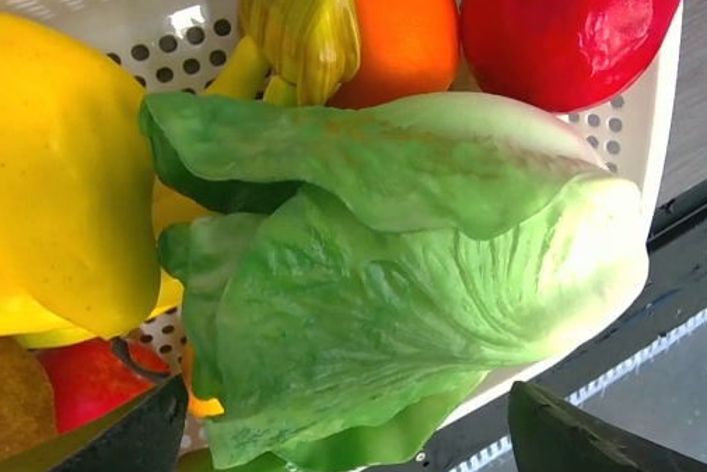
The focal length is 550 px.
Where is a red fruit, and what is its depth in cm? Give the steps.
Pixel: (557, 46)
Opposite edges: (462, 46), (660, 46)
Span in pixels = 660 - 462 = 198 px
Real span ≈ 6.8 cm
Distance = focal length · real span / span in pixels = 550 · 6.8 / 198 = 18.9 cm
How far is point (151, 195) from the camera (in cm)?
16.5
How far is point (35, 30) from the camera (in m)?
0.145
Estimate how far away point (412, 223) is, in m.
0.114
